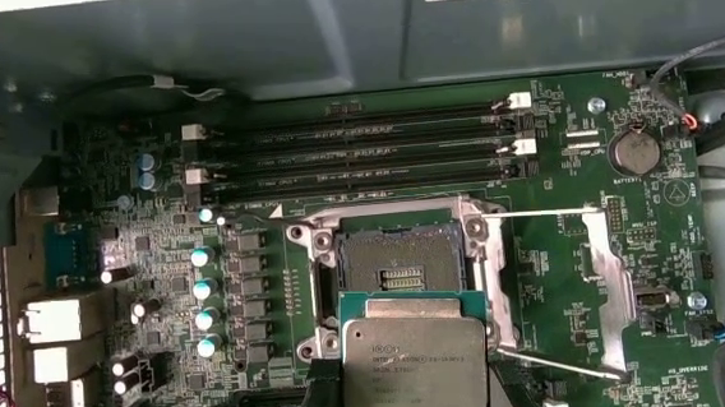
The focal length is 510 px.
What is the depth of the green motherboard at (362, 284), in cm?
23.8
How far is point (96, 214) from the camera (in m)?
0.242
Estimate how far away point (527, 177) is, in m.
0.237
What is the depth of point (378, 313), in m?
0.151
